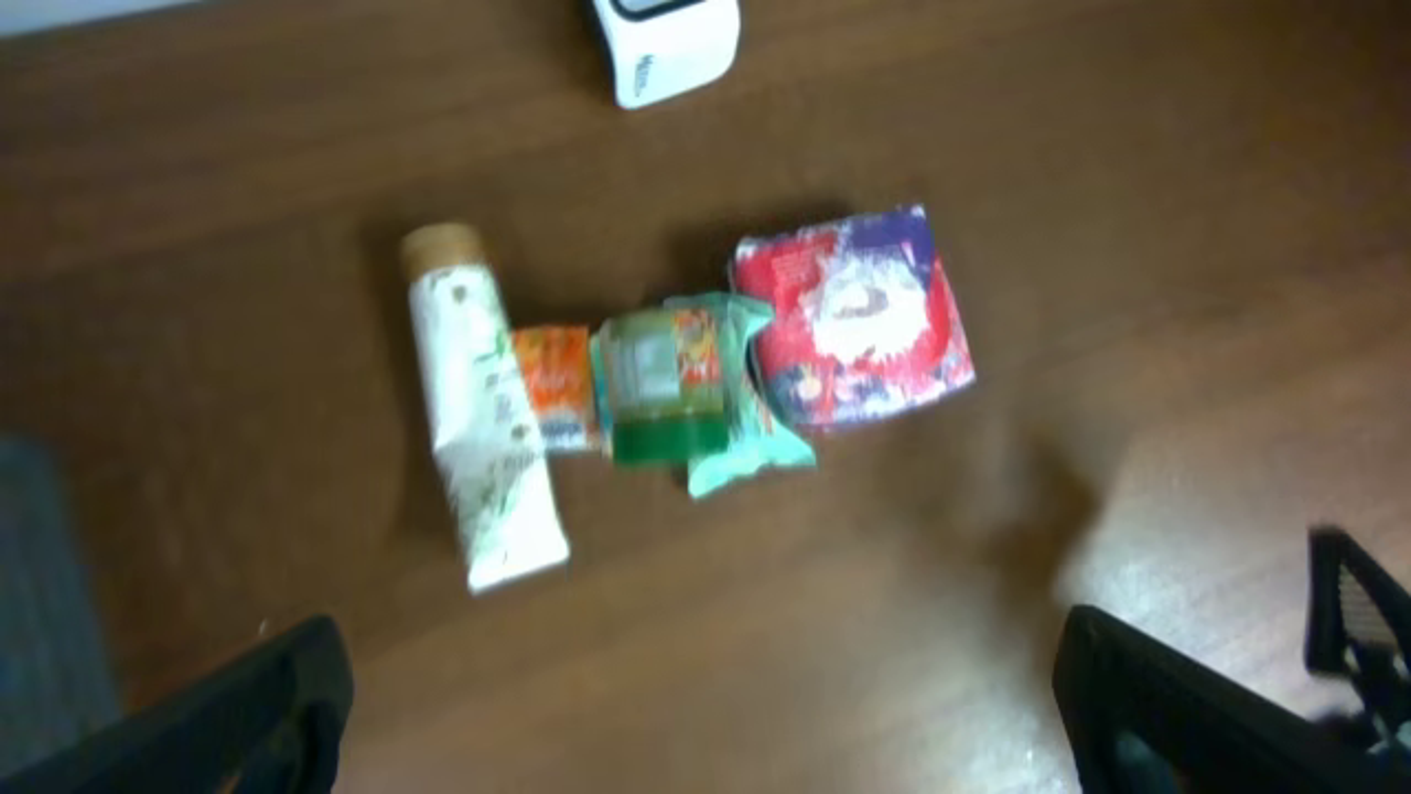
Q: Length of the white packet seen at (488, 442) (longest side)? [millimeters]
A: 207 millimeters
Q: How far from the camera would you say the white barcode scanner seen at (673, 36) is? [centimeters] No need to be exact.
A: 44 centimeters
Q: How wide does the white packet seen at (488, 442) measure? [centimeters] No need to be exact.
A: 6 centimeters
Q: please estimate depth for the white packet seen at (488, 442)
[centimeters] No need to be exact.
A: 42 centimeters
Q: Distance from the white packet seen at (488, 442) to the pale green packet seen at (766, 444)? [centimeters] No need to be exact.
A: 16 centimeters
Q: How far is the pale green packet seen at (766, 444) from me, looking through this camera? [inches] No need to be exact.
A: 17 inches
